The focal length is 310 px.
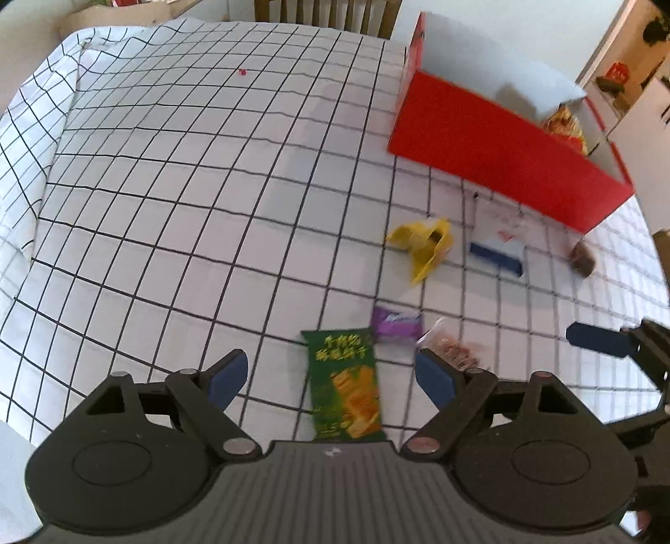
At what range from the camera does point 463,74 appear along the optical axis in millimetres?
357

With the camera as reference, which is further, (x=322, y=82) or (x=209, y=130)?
(x=322, y=82)

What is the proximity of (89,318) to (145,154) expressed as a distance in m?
0.183

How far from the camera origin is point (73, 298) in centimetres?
21.0

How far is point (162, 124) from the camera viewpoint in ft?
0.976

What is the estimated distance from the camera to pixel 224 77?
34.1 cm

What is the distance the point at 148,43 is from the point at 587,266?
0.756m

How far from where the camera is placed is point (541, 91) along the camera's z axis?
328mm

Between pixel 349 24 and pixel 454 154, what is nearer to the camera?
pixel 454 154

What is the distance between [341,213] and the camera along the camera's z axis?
0.271 meters

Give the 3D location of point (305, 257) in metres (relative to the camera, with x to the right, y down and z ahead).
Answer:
(-0.021, -0.017, 0.251)

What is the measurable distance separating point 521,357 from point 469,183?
0.624ft

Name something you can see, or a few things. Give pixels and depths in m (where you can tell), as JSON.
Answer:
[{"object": "clear pink-brown packet", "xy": [454, 349]}, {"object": "purple packet", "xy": [396, 324], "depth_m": 0.230}, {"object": "red box", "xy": [494, 154], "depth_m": 0.258}, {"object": "brown snack", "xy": [584, 257], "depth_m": 0.265}, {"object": "green packet", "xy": [345, 389], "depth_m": 0.202}, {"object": "yellow bag", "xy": [425, 245], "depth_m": 0.230}]

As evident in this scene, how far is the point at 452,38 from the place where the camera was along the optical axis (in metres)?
0.312

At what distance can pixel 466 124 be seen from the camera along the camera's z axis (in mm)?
239

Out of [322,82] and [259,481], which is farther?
[322,82]

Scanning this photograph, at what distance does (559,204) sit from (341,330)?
28.8cm

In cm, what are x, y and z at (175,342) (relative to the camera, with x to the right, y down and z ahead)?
(-11.7, 4.8, 21.1)
